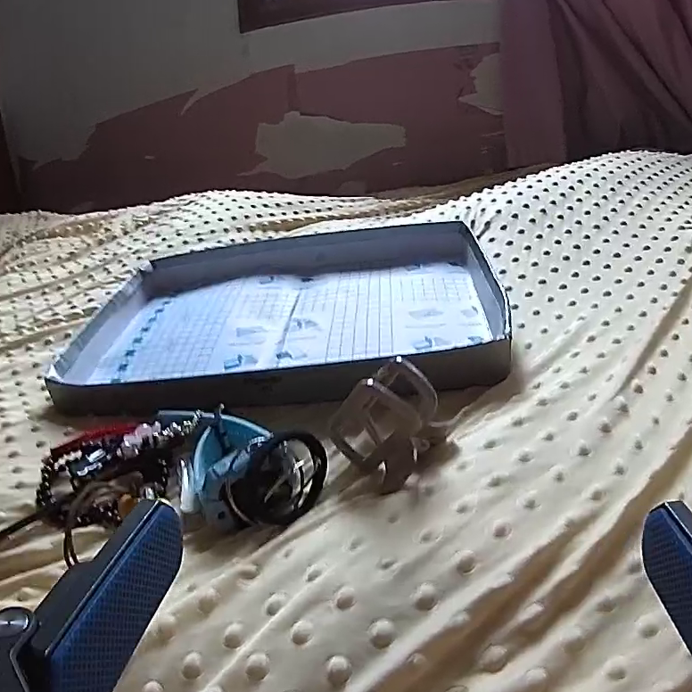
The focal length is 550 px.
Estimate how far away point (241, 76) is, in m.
1.201
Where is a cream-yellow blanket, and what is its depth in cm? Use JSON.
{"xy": [448, 679], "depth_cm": 17.7}
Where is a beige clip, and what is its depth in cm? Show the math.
Position in the image: (394, 426)
Edges: (355, 387), (424, 452)
Apparent span = √((424 − 355)² + (452 − 387)²) = 95 px
True span ≈ 4.8 cm
Distance from the camera = focal length × true span ÷ apparent span = 550 × 4.8 ÷ 95 = 27.8 cm
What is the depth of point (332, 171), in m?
1.277
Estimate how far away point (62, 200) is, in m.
1.378
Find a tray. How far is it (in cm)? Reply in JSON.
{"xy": [275, 321], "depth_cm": 46.1}
